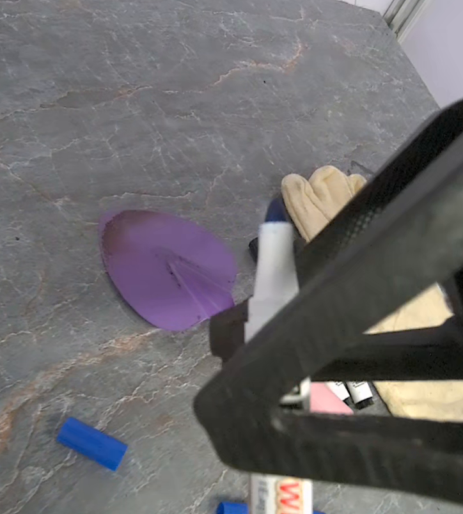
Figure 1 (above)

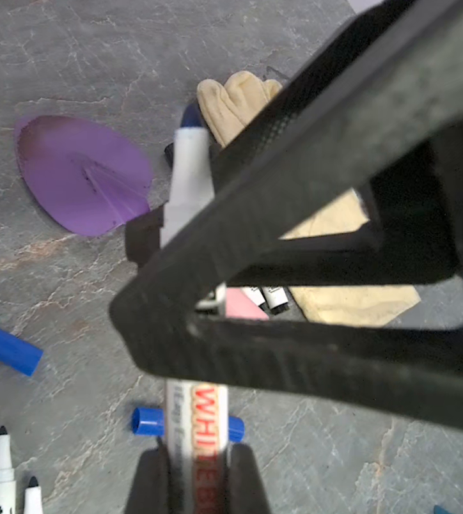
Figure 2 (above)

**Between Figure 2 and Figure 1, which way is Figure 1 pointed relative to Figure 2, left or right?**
left

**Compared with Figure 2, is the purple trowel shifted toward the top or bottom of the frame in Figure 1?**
bottom

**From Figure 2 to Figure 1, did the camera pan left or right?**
left

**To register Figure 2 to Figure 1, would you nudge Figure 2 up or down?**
down

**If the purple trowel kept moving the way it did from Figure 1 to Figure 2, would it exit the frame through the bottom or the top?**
the top

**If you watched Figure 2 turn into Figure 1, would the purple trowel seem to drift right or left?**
right

